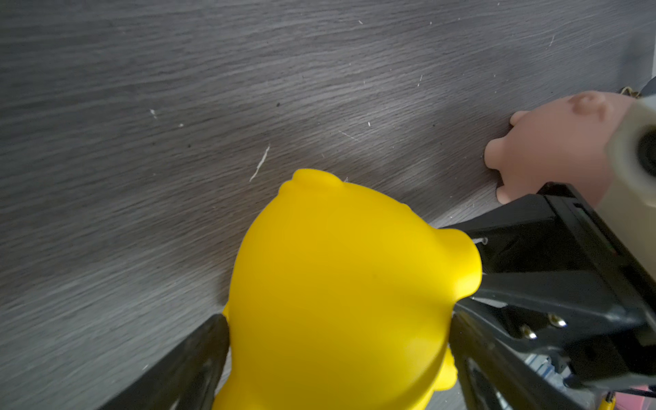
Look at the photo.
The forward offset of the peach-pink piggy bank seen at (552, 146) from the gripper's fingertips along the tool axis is 113 millimetres.
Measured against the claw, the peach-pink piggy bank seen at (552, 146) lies right.
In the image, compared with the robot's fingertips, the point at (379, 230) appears higher.
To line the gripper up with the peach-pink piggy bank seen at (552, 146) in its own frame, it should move 170 millimetres to the right and 41 millimetres up.
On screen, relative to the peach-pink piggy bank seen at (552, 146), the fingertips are lower.
